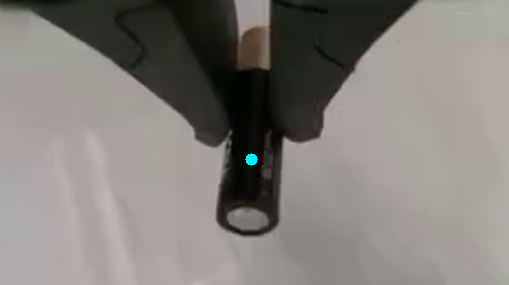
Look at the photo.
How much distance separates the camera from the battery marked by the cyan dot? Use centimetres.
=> Approx. 9.1 cm.
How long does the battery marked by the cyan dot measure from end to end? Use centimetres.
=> Approx. 2.8 cm.
